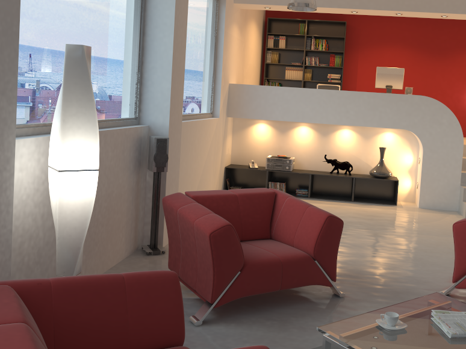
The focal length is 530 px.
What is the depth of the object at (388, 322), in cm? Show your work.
Edge pixels: (377, 324), (406, 324)
Physical span ≈ 16.2 cm
Span in pixels = 406 − 377 = 29 px
Depth = focal length × physical span ÷ span in pixels = 530 × 16.2 ÷ 29 = 296.1 cm
